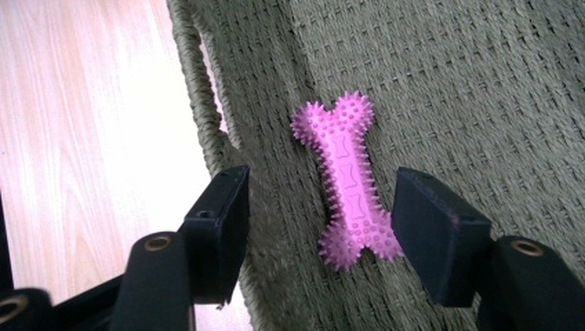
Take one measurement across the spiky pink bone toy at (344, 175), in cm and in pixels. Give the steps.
Physical size: about 9.2 cm
Opposite edges: (330, 112), (361, 248)
Apparent size = sqrt((361 - 330)^2 + (248 - 112)^2) = 139 px
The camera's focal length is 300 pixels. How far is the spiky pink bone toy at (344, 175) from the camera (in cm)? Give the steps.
Distance = focal length * physical size / apparent size = 300 * 9.2 / 139 = 19.9 cm
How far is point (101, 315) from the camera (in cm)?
6.2
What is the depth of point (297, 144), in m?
0.236
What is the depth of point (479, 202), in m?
0.211
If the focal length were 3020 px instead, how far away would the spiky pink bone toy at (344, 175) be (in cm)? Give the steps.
Distance = focal length * physical size / apparent size = 3020 * 9.2 / 139 = 199.9 cm
